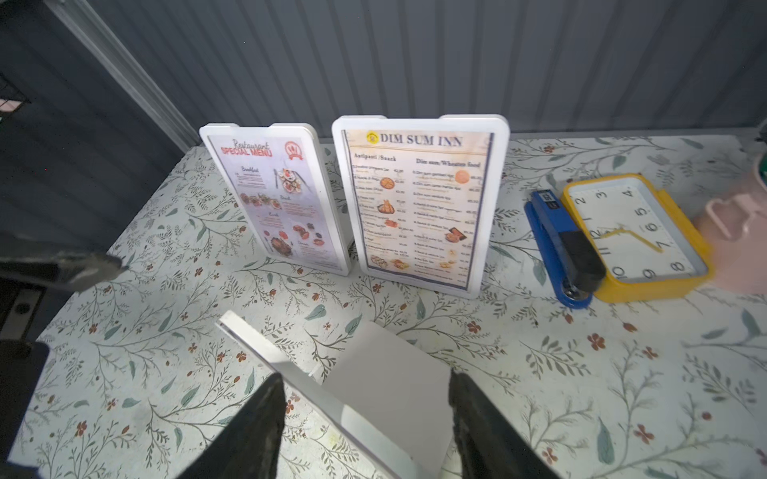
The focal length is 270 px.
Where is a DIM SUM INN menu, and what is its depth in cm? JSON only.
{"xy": [419, 173], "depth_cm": 27.8}
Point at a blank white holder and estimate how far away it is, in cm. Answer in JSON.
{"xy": [382, 394], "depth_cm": 32.4}
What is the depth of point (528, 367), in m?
0.306
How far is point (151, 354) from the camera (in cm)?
43.1
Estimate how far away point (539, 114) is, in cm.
49.2
